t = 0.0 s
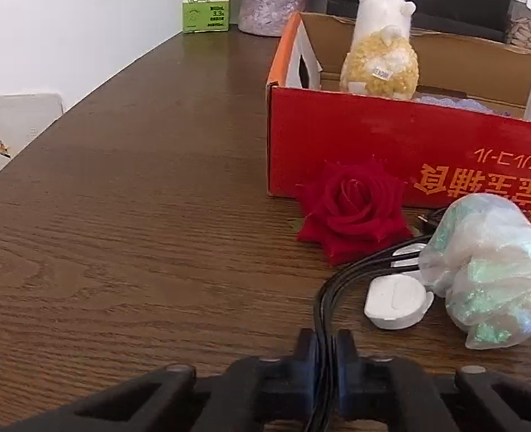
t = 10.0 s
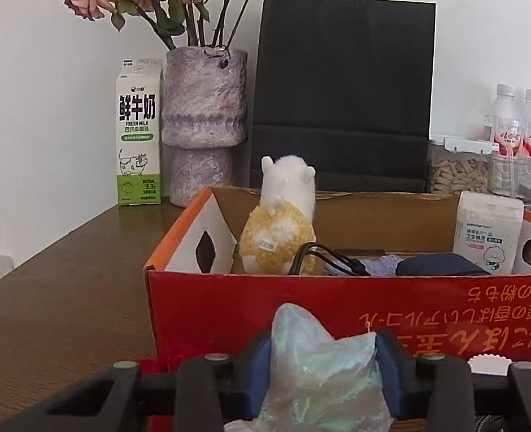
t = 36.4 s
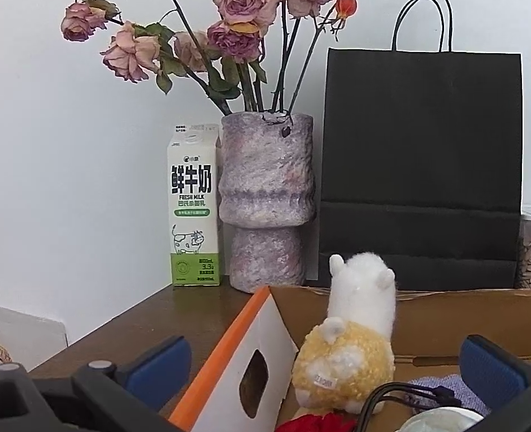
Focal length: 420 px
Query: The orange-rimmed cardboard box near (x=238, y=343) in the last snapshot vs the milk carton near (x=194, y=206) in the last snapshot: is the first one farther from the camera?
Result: No.
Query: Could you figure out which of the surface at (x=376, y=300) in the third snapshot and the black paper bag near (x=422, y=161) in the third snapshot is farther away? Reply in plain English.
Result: The black paper bag near (x=422, y=161) in the third snapshot sits farther back.
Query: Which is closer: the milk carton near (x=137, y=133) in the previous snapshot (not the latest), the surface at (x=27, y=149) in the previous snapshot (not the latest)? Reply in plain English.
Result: It looks like the milk carton near (x=137, y=133) in the previous snapshot (not the latest) is nearer.
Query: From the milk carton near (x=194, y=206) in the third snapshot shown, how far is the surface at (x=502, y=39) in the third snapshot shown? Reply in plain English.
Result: About 0.521 metres.
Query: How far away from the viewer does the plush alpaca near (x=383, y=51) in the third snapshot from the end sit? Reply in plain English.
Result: Maybe 0.275 metres.
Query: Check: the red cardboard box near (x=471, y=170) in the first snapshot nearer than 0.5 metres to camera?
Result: Yes.
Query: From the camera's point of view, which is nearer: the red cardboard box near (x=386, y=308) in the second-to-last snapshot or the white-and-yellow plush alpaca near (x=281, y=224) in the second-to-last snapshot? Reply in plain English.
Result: Looks like the red cardboard box.
